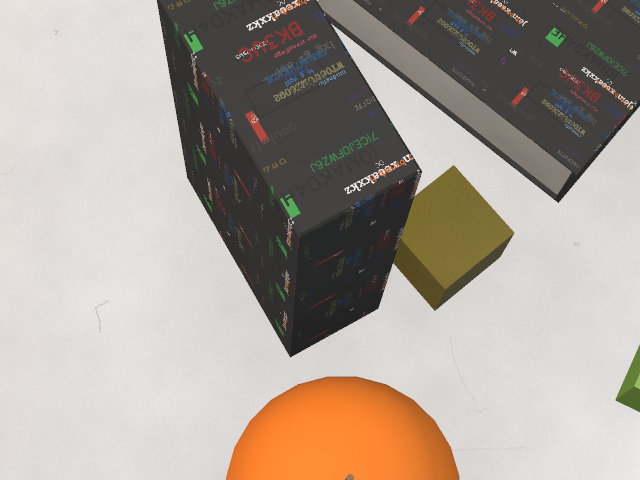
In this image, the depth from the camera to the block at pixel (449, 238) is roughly 53.3 cm.
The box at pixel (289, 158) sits 39.8 cm from the camera.
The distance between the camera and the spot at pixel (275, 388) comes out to 55.0 cm.
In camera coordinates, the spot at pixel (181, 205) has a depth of 56.9 cm.
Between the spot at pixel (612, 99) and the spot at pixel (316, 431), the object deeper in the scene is the spot at pixel (612, 99).
